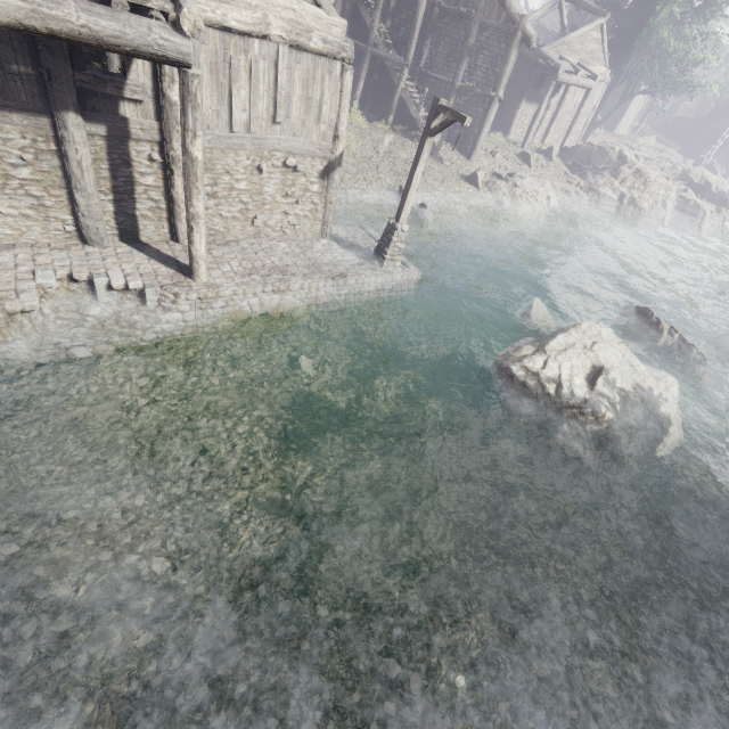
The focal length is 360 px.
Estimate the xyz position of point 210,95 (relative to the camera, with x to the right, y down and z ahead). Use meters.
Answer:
(-3.82, -6.66, 9.02)

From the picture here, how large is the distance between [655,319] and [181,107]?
650 inches

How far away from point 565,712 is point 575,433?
5.81 metres

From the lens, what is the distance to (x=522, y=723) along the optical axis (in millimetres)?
5496

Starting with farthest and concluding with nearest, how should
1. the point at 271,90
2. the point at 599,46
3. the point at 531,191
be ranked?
the point at 599,46, the point at 531,191, the point at 271,90

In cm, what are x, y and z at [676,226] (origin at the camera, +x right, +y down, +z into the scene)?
(2772, -1232, 3244)

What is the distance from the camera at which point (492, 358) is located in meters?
12.4

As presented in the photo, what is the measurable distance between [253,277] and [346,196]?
902 cm

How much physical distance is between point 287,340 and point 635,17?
43.6 m

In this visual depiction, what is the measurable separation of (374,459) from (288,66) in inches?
404

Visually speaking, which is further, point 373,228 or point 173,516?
point 373,228

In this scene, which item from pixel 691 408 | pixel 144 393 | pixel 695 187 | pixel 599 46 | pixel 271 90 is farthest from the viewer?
pixel 695 187

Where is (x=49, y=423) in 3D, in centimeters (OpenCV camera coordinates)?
(-631, 117, 730)

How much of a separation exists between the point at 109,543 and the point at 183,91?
834cm

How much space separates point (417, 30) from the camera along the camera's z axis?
19312 mm

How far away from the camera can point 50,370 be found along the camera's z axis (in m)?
8.06

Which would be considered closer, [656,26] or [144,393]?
[144,393]

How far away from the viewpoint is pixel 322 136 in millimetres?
11203

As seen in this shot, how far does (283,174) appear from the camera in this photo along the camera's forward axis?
11.4 metres

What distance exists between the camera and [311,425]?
8.70m

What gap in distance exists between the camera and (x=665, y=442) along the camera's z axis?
11.0m

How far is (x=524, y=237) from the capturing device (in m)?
20.2

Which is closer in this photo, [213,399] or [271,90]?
[213,399]
